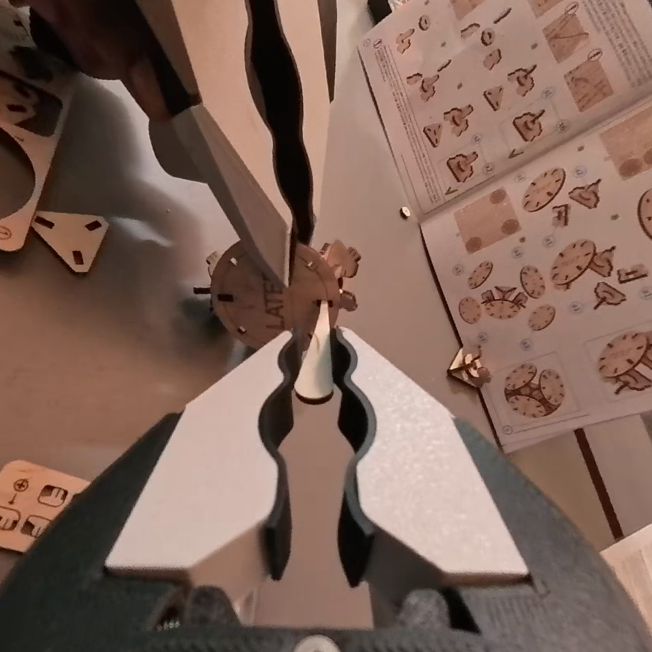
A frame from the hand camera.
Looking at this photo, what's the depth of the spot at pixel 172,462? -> About 7.9 cm from the camera.
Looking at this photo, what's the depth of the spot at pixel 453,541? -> About 6.5 cm from the camera.
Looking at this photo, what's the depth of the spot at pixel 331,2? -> About 16.6 cm from the camera.
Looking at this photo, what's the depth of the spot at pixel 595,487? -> About 35.5 cm from the camera.
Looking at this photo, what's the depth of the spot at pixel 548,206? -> About 29.6 cm from the camera.
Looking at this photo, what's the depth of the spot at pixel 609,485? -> About 37.1 cm from the camera.
